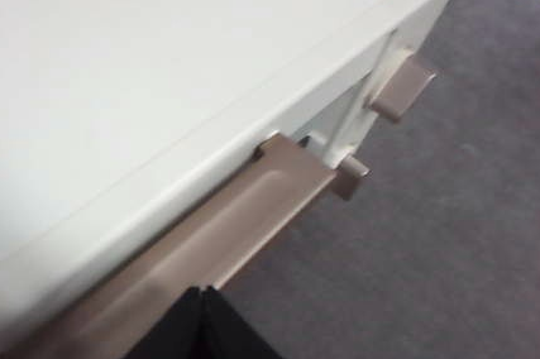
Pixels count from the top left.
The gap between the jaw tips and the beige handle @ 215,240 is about 0.053 meters.
